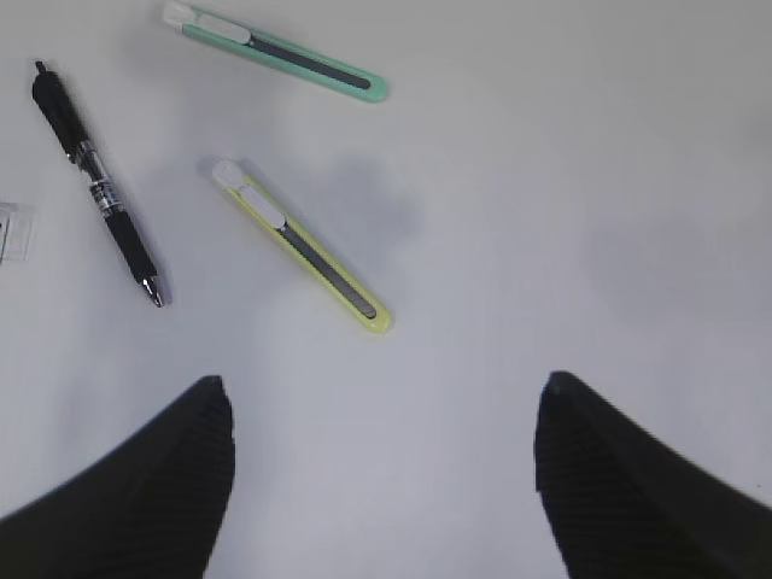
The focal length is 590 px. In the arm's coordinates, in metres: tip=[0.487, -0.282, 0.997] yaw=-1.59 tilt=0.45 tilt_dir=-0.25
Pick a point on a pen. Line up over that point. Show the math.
Pen: at (50, 93)
Going straight down, the gripper lands at: (333, 317)
Offset right in the picture ≈ -0.148 m
Offset up in the picture ≈ 0.120 m
Picture right, in the arm's axes = (cos(yaw), sin(yaw)) = (cos(-1.59), sin(-1.59)) = (-0.019, -1.000)
Picture up, in the arm's axes = (-sin(yaw), cos(yaw)) = (1.000, -0.019)
Move = offset right · picture right + offset up · picture up = -0.148 · (-0.019, -1.000) + 0.120 · (1.000, -0.019) = (0.123, 0.146) m
Target = tip + move = (0.487, -0.282) + (0.123, 0.146) = (0.610, -0.136) m
Distance to move = √(0.123² + 0.146²) = 0.191 m
Lined up before moving (within 0.02 m)? 0.191 ≥ 0.02, so no
